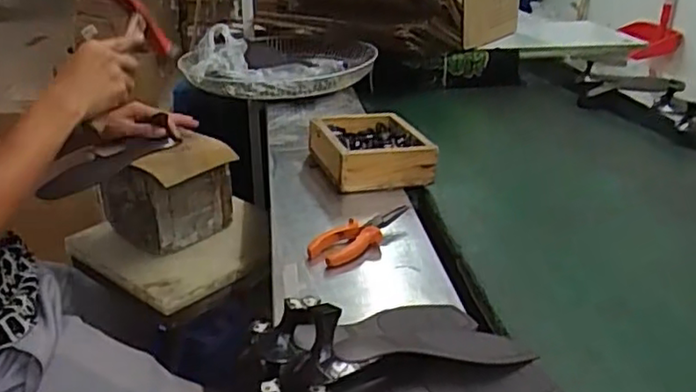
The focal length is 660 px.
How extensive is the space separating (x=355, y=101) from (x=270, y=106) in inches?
7.16

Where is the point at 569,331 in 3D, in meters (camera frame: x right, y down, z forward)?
(0.218, 0.134, 0.648)

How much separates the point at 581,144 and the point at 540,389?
83.6cm

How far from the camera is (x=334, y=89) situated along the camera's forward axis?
1.308 m

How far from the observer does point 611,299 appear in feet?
2.322

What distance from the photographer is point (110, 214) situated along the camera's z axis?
3.439 ft

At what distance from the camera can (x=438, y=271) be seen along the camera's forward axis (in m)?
0.745

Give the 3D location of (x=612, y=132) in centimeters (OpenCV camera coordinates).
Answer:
(51.7, -12.5, 128.5)

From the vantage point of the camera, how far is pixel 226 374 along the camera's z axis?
148.0cm

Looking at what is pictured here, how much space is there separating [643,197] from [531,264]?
1.126ft

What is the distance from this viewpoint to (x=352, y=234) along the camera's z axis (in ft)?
2.575

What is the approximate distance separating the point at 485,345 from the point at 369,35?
95.2 cm

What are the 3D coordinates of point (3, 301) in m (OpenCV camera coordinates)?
(-0.417, 0.127, 0.793)

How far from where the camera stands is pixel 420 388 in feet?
1.728

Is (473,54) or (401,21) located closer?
(401,21)

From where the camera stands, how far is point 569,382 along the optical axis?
58.2cm

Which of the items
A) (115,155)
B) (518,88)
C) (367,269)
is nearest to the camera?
(367,269)

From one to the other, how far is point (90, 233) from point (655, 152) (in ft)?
3.212

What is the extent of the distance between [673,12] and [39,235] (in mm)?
2230

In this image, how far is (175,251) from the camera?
1019mm

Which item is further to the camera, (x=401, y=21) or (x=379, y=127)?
(x=401, y=21)

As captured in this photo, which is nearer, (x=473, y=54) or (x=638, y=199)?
(x=638, y=199)

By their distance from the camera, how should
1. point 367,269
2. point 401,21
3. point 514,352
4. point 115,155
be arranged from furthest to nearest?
1. point 401,21
2. point 115,155
3. point 367,269
4. point 514,352
